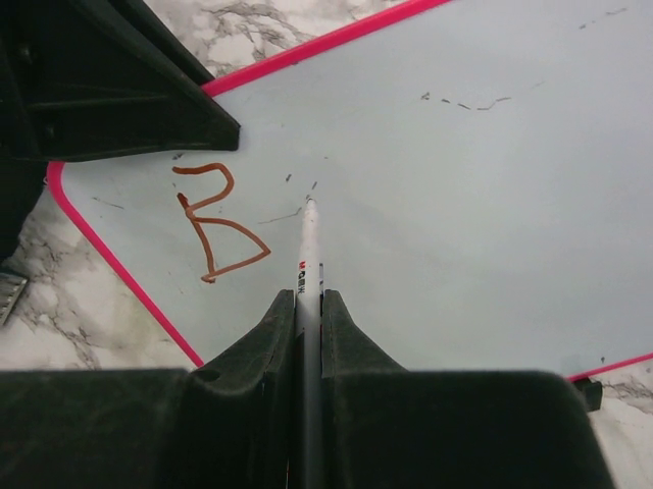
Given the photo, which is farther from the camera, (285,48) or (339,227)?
(285,48)

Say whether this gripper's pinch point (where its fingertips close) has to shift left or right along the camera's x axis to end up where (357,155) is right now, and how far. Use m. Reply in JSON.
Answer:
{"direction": "right", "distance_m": 0.020}

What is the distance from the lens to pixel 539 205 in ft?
0.724

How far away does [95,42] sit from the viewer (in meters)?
0.138

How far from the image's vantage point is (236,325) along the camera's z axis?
0.813ft

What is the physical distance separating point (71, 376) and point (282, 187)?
0.172 metres

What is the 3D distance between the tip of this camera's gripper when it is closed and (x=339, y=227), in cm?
7.5

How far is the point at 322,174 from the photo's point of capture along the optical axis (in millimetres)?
199

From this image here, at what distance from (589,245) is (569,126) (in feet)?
0.274

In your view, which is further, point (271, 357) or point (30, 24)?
point (30, 24)

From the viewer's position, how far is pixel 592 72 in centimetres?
18.1

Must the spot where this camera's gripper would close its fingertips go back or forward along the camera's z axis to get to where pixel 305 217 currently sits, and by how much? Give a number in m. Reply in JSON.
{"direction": "forward", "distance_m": 0.023}

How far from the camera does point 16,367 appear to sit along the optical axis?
433mm

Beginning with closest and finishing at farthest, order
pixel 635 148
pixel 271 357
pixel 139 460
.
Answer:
1. pixel 139 460
2. pixel 271 357
3. pixel 635 148

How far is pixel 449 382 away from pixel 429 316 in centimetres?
23.4

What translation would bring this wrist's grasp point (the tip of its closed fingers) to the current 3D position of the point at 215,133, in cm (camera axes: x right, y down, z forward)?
(-4.4, -7.0, 2.7)

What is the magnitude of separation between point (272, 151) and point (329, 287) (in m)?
0.088

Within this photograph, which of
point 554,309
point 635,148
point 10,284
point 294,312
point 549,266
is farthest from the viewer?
point 10,284

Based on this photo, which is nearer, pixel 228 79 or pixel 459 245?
pixel 228 79

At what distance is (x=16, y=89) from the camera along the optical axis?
13.2 centimetres

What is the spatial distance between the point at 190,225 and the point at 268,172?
2.02 inches

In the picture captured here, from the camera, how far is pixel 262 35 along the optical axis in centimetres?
44.4

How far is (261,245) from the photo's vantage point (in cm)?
21.9

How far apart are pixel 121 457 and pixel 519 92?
0.205 m

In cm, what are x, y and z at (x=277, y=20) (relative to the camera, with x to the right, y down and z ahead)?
(-5.8, -25.2, 44.3)

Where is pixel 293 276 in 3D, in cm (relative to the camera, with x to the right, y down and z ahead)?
(-2.1, 1.7, 23.2)

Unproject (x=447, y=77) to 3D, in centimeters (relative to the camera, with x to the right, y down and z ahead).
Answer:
(5.3, -7.6, 17.8)
